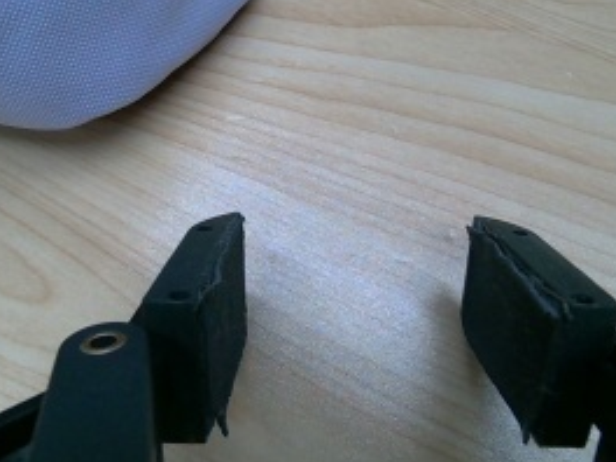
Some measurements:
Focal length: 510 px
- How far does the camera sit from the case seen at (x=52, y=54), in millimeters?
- 105mm or so.
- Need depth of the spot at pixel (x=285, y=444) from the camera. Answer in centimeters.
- The spot at pixel (x=285, y=444) sits about 9.5cm away.
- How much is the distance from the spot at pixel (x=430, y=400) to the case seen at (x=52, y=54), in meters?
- roughly 0.103m
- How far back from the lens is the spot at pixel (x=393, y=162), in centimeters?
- The depth is 12.9cm.
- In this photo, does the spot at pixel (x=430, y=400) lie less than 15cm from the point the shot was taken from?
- yes
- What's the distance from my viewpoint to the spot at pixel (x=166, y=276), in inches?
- Roughly 2.9in.
